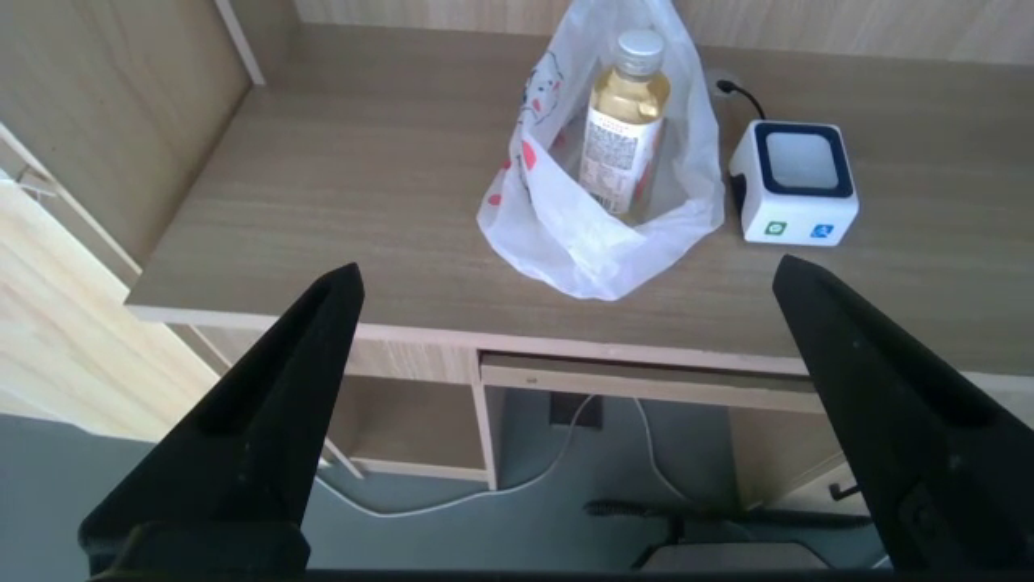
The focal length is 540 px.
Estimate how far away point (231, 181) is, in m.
0.553
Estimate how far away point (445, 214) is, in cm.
53.0
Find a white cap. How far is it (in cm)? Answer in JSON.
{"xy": [640, 42], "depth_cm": 40.2}
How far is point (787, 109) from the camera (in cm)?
63.0
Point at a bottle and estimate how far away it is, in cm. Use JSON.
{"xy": [634, 88], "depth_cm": 41.6}
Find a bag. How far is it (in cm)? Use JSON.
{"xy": [566, 243], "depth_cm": 43.4}
